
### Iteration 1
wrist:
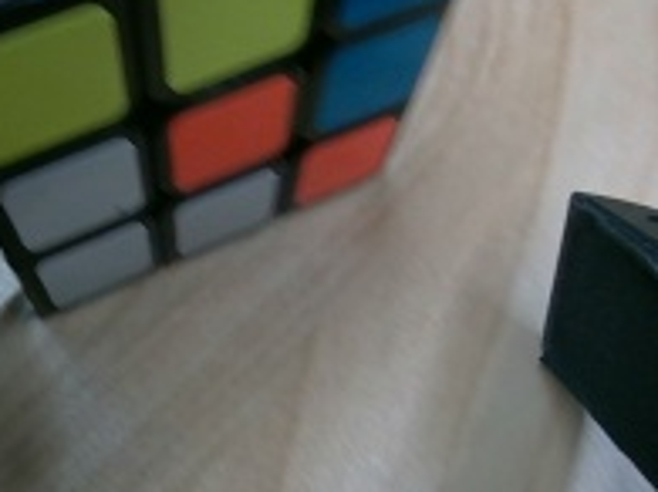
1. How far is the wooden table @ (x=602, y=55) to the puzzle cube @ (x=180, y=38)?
3.6 inches
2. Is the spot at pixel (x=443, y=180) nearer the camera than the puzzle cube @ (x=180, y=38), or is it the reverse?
the puzzle cube @ (x=180, y=38)
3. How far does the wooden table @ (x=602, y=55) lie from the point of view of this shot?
5.2 inches
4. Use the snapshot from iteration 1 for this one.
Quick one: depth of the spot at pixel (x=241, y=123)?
3.3 inches

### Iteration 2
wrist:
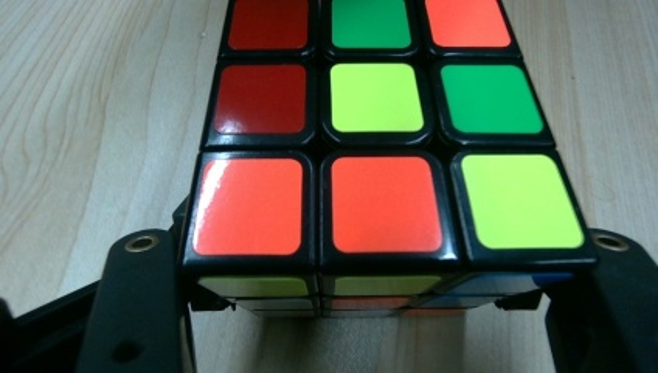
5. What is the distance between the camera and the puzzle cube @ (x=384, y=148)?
1.9 inches

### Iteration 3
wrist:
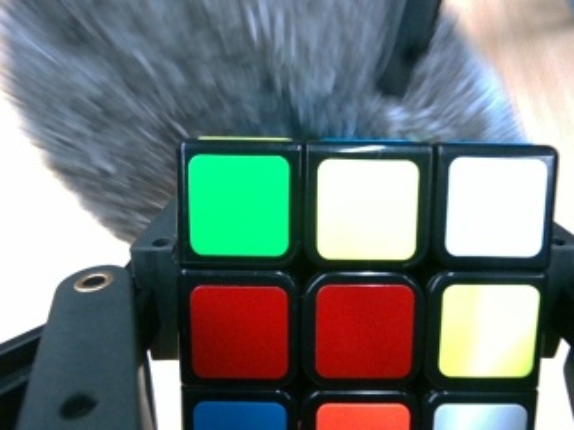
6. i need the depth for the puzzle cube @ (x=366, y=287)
2.5 inches
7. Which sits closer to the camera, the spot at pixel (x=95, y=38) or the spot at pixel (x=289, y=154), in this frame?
the spot at pixel (x=289, y=154)
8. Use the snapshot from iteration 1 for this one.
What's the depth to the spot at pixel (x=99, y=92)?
2.4 inches
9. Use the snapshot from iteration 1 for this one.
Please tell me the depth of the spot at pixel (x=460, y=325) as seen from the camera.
4.2 inches
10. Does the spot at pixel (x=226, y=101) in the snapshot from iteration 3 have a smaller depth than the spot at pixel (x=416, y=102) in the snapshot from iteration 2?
nope
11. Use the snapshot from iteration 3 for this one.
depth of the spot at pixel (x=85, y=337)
2.3 inches
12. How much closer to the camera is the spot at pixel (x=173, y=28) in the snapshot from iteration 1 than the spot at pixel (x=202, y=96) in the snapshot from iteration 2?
2.5 inches
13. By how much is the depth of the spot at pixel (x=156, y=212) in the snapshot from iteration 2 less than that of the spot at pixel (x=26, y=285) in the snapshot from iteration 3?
4.0 inches
